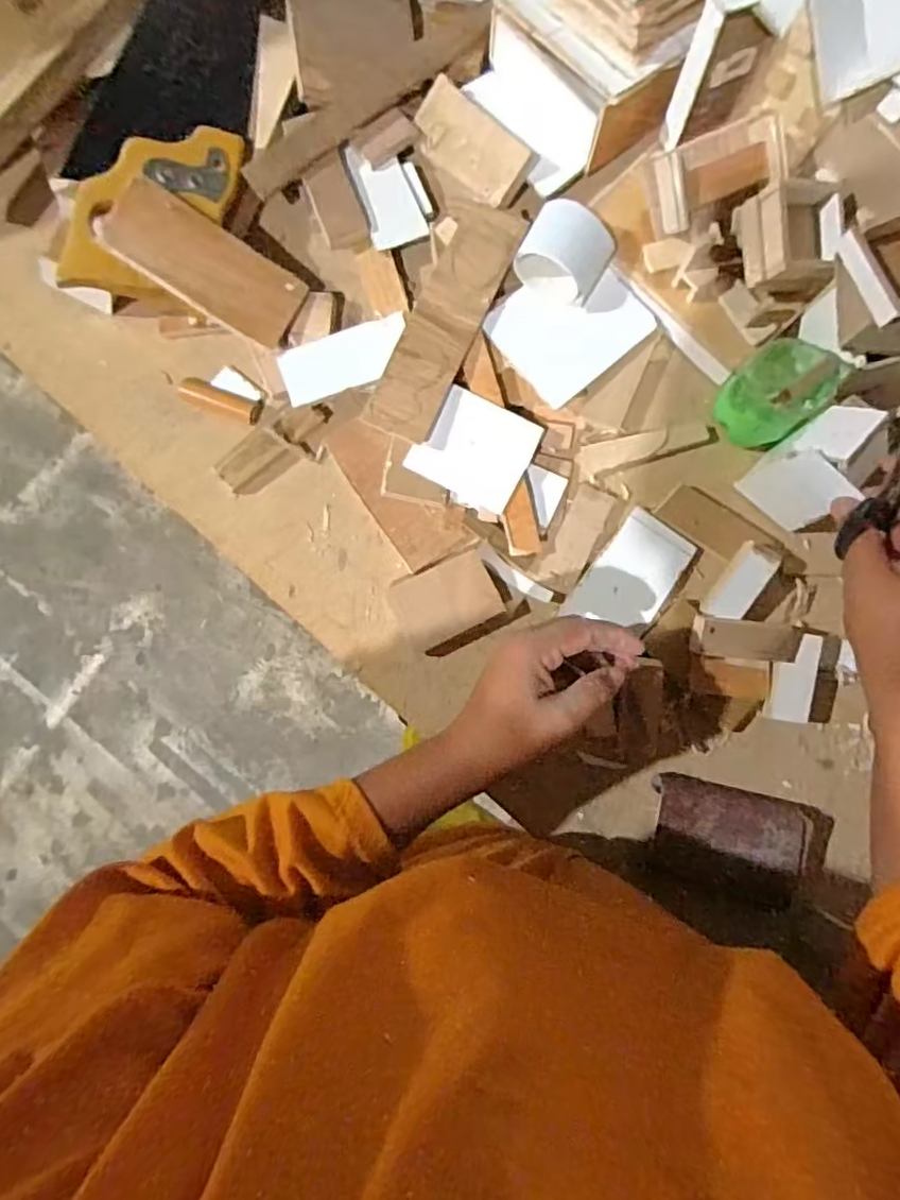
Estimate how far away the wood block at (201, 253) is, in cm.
45.0
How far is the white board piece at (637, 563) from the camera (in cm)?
46.5
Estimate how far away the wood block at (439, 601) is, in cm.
46.3
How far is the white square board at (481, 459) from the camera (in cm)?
46.3
